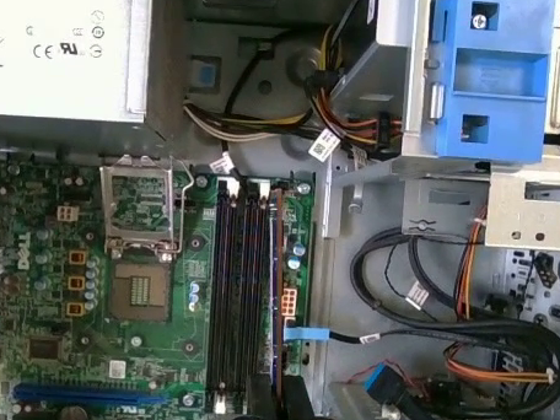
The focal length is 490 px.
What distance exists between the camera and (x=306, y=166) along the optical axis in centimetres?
35.7

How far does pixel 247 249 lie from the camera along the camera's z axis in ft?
1.106

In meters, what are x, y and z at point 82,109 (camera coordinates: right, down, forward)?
(-0.081, -0.041, 0.195)

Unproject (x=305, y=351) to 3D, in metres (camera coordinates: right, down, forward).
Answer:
(0.018, 0.106, 0.358)

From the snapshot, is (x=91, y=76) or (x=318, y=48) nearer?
(x=91, y=76)

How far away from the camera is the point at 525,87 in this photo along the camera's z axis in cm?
20.4

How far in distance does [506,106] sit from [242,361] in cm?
23.3

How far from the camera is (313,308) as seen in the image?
35.7 centimetres

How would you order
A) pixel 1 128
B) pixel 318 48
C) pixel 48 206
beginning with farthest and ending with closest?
pixel 318 48 → pixel 48 206 → pixel 1 128

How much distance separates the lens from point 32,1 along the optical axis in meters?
0.193

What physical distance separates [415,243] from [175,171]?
17.1cm

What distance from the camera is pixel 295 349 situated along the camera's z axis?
347mm

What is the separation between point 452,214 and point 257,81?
161mm

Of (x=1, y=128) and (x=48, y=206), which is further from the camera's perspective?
(x=48, y=206)

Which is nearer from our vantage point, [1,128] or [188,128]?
[1,128]

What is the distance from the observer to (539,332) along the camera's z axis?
0.305m

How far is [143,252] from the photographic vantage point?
335 millimetres

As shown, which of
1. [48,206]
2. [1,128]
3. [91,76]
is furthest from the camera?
[48,206]

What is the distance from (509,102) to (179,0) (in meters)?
0.185

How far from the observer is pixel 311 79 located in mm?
299

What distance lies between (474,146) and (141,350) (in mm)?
256

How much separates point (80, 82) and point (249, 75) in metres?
0.174

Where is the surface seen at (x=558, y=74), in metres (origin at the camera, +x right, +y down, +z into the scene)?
(0.114, -0.055, 0.211)
